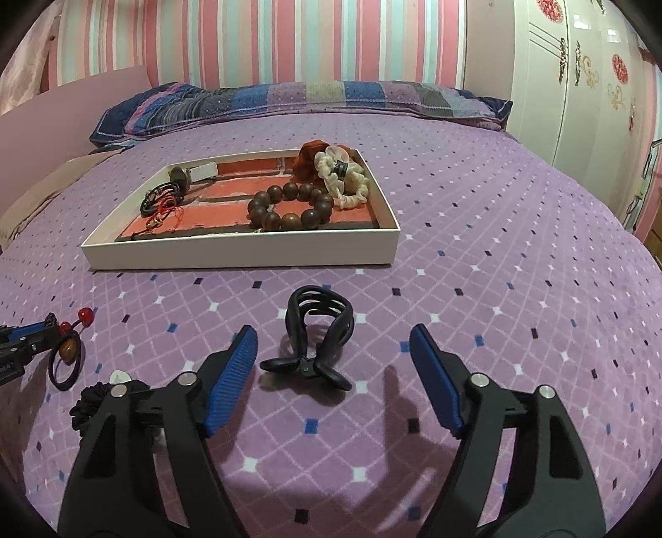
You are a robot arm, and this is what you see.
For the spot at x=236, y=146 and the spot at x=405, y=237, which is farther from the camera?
spot at x=236, y=146
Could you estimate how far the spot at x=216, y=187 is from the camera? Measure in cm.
34.3
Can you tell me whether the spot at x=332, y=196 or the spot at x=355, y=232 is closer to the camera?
spot at x=355, y=232
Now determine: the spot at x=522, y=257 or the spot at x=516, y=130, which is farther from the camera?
spot at x=516, y=130
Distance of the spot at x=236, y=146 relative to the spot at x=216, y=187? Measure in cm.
23.9
